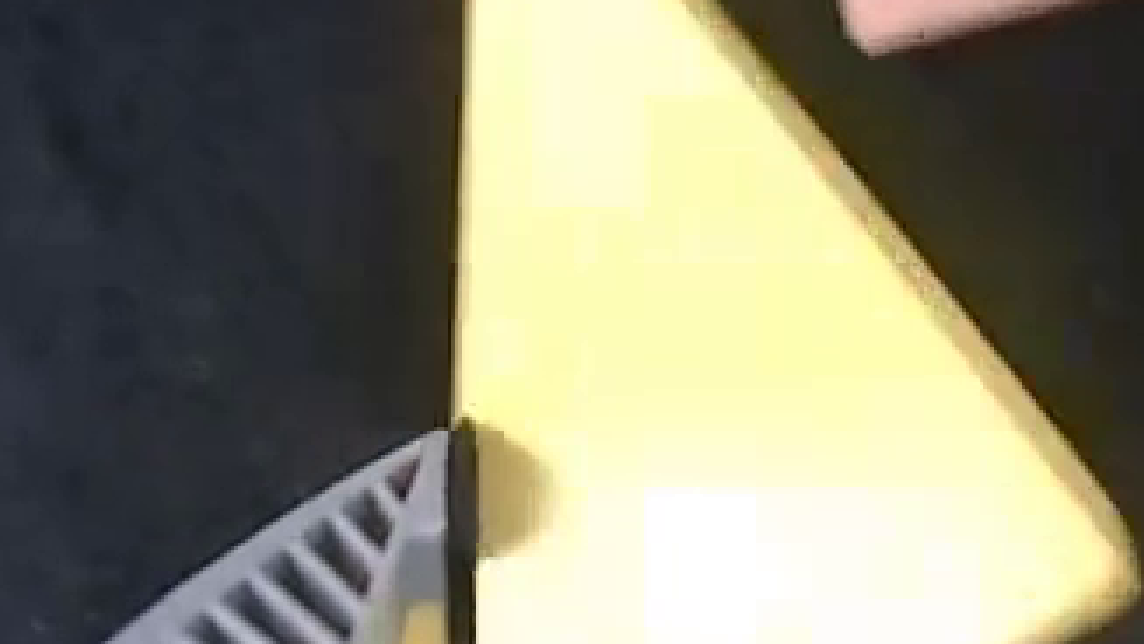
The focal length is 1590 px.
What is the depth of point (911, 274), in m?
0.104
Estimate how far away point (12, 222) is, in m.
0.114
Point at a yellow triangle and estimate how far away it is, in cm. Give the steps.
Location: (785, 516)
Edges: (455, 356), (1004, 374)
Apparent size = √((1004 - 455)² + (374 - 356)²) = 549 px
Real size ≈ 3.7 cm
Distance = focal length · real size / apparent size = 1590 · 3.7 / 549 = 10.7 cm
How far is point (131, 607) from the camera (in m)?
0.124
